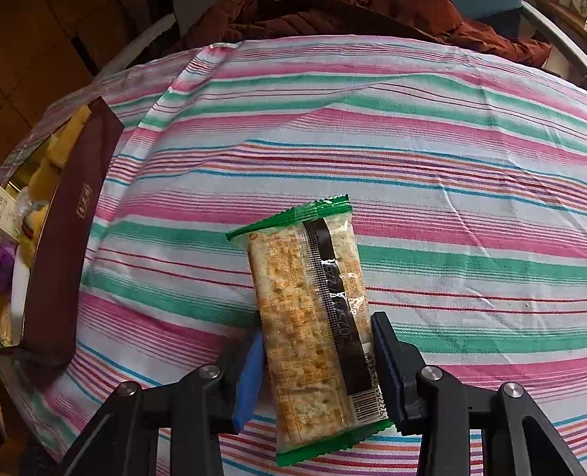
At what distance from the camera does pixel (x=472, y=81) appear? 21.1 cm
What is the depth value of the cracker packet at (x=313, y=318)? 10.3 cm
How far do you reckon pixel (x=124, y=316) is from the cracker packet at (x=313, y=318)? 14.0 cm
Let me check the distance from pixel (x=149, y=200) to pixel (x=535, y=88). 41.0 cm
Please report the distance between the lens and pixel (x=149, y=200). 20.6 cm
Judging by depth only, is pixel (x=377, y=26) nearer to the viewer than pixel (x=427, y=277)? no
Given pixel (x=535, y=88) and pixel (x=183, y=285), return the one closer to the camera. pixel (x=183, y=285)
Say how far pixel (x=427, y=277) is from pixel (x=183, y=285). 14.5 cm
